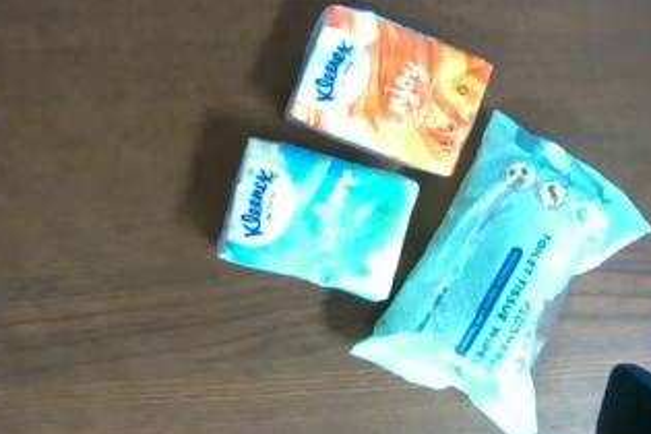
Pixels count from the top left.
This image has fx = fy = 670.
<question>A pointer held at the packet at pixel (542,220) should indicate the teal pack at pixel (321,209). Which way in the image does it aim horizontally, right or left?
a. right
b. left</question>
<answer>b</answer>
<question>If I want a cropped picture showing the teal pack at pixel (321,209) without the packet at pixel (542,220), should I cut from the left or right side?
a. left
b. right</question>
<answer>b</answer>
